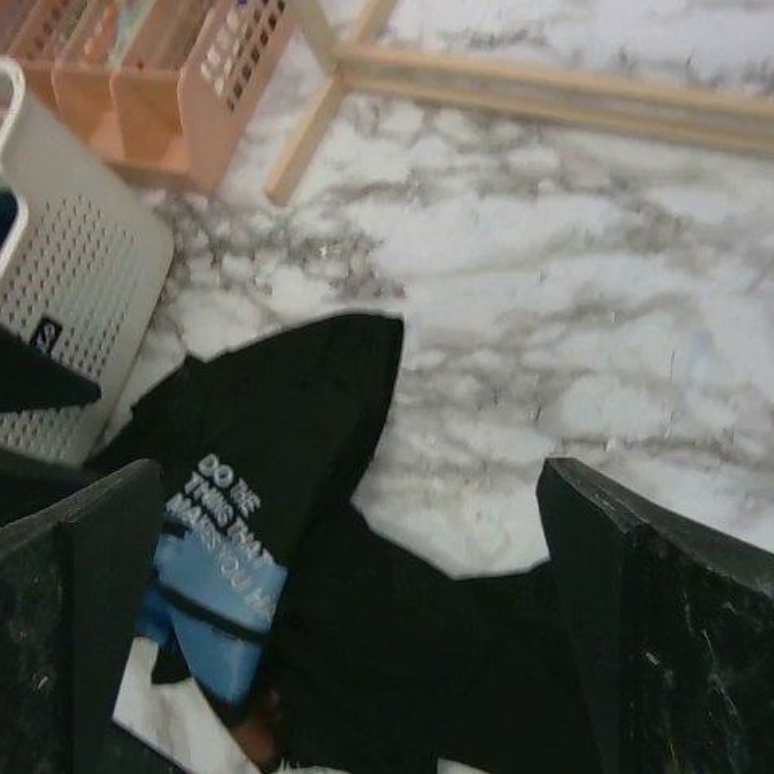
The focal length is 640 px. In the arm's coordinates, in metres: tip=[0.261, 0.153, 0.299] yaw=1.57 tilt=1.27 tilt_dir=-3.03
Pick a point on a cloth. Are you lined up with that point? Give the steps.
Cloth: pixel (260, 434)
Where the gripper would land if lowered straight down: (520, 570)
Offset right in the picture ≈ -0.165 m
Offset up in the picture ≈ 0.095 m
Picture right, in the arm's axes = (cos(yaw), sin(yaw)) = (cos(1.57), sin(1.57)) = (0.001, 1.000)
Picture up, in the arm's axes = (-sin(yaw), cos(yaw)) = (-1.000, 0.001)
Move = offset right × picture right + offset up × picture up = -0.165 × (0.001, 1.000) + 0.095 × (-1.000, 0.001) = (-0.095, -0.165) m
Target = tip + move = (0.261, 0.153) + (-0.095, -0.165) = (0.166, -0.012) m
Length of the move = √((-0.095)² + (-0.165)²) = 0.190 m
Lined up (within 0.02 m)? 0.190 ≥ 0.02, so no
